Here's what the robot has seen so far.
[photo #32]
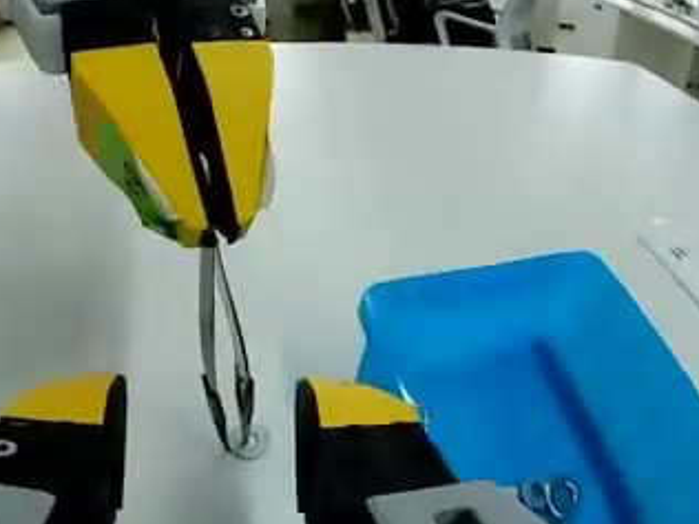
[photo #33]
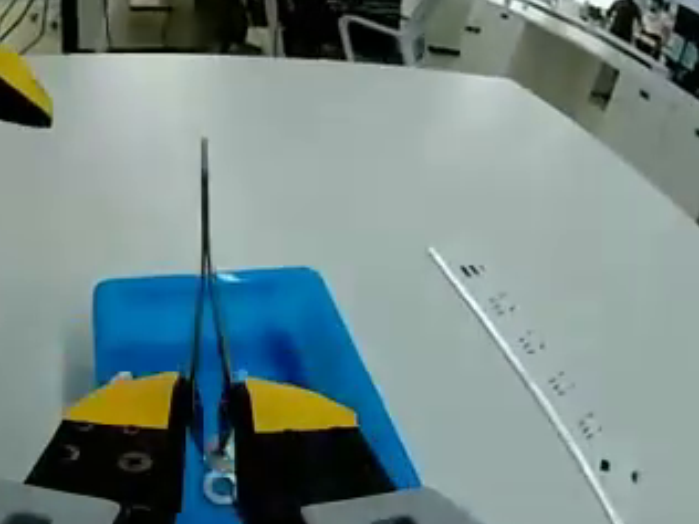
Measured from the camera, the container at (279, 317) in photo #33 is 26.7cm away.
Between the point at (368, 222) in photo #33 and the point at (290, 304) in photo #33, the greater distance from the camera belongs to the point at (368, 222) in photo #33.
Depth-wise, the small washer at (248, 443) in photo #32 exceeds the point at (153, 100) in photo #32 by 8.4cm.
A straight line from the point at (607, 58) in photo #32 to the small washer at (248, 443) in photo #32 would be 304.0cm long.
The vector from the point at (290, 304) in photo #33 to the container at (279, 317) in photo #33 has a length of 1.2cm.
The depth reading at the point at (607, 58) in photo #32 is 238.8cm.
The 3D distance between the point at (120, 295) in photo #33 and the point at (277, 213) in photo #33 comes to 18.5cm.
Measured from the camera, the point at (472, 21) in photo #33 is 299.4cm away.
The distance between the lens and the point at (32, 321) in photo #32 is 18.4cm.
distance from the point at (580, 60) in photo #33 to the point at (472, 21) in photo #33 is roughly 85.4cm
